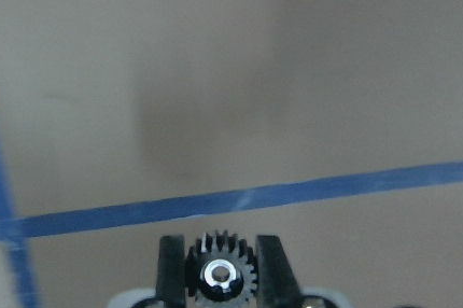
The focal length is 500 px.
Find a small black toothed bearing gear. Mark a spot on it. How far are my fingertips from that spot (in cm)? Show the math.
Where the fingertips would meet: pixel (219, 267), depth ≈ 16.0 cm
Small black toothed bearing gear: pixel (222, 264), depth ≈ 14.4 cm
Forward = object depth - fingertip depth = 14.4 - 16.0 = -1.6 cm
Right of the fingertips ≈ 0.0 cm
Down from the fingertips ≈ -0.7 cm
Distance = √(forward² + right² + down²) = √((-1.6)² + 0.0² + (-0.7)²) = 1.7 cm
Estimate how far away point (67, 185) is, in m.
0.251
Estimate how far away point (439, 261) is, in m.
0.263
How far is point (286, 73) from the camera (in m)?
0.242
